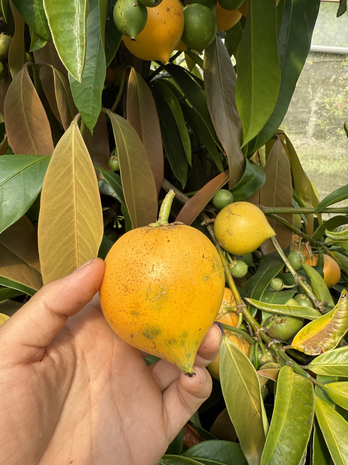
### Please tell me the depth of the yellowing leaf seen at [68, 209] as seen from the camera. Roughly is fine.
31 centimetres.

### What's the distance to the small green unripe fruit seen at [198, 27] from the camera position? Roughly is fine.
32 centimetres.

### Depth ordering question: the spot at pixel [163, 31] in front of the spot at pixel [141, 96] relative to the camera?
Yep.

### From this vantage point, how far off is the spot at pixel [202, 1]? Roughly is fine.
33 centimetres.

### How far away from the viewer does the spot at pixel [138, 398] sit? Roughly is fine.
32 centimetres.

### What distance separates the spot at pixel [138, 398] from the yellowing leaf seen at [68, 209]? Roughly is fine.
14 centimetres.

